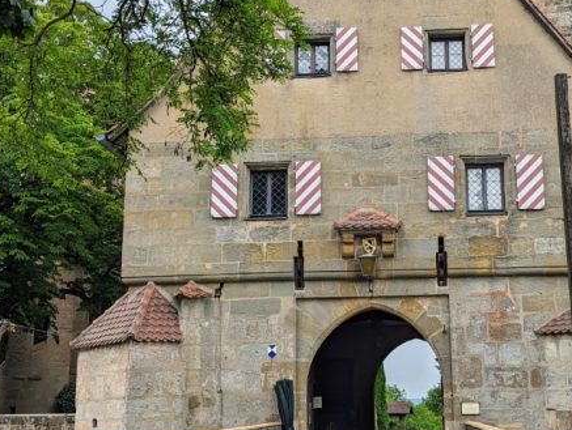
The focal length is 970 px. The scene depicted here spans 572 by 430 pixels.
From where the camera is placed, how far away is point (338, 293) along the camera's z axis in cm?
1554

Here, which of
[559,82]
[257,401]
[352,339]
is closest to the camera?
[559,82]

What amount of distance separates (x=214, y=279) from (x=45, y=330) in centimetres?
835

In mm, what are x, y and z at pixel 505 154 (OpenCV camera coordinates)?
(3566, -976, 15432)

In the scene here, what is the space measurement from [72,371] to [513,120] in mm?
15822

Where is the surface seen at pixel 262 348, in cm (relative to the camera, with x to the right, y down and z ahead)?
(-36, 211, 1547)

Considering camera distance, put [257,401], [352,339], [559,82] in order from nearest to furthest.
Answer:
[559,82], [257,401], [352,339]

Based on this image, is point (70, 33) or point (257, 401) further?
point (257, 401)

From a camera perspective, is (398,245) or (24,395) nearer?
(398,245)

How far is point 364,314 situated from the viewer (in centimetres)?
1683

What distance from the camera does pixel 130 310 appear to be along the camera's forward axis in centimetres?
1514

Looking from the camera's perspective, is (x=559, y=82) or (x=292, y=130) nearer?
(x=559, y=82)

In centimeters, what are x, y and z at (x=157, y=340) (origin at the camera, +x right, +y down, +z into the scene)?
(-190, 187, 1468)

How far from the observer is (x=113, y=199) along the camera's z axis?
22625mm

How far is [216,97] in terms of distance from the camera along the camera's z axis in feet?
27.7

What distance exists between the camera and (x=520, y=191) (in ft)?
50.1

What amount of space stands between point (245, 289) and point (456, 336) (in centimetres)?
345

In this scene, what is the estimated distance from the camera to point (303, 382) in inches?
607

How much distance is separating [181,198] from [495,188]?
5.12 m

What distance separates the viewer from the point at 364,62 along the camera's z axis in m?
16.0

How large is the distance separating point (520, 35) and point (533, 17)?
0.38 metres

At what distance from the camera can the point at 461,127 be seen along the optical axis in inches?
615

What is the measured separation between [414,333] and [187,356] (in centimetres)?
880
